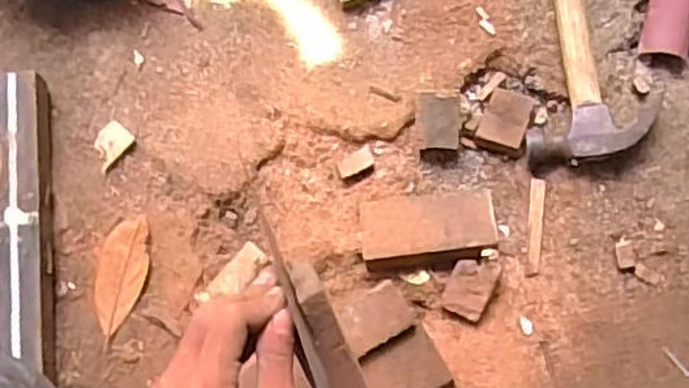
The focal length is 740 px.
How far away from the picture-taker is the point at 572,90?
0.661m

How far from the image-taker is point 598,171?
67.0 cm

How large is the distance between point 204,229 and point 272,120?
0.385 ft

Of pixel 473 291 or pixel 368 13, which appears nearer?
pixel 473 291

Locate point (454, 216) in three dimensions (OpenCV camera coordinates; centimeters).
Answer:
(9.8, 2.0, 65.2)

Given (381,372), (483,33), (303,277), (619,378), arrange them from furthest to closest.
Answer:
(483,33) > (619,378) > (381,372) > (303,277)

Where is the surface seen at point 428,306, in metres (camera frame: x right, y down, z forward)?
(0.075, 0.100, 0.659)

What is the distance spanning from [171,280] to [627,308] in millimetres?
405

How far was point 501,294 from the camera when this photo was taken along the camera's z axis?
658 mm

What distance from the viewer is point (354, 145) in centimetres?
69.2

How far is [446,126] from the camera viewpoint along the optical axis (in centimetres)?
67.1

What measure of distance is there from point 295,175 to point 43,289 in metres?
0.241

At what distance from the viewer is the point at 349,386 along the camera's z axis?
17.90 inches

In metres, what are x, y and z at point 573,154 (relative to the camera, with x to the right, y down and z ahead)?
(0.202, -0.035, 0.645)

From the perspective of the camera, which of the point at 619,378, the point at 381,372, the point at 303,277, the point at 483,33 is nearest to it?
the point at 303,277

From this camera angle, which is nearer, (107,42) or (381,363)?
(381,363)

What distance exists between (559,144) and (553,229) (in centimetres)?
7.8

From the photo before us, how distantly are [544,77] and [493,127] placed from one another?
71 millimetres

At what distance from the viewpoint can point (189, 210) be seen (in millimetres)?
682

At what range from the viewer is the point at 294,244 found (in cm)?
68.2

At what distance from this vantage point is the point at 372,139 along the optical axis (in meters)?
0.690

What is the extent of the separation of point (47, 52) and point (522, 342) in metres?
0.515

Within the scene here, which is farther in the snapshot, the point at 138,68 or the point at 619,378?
the point at 138,68
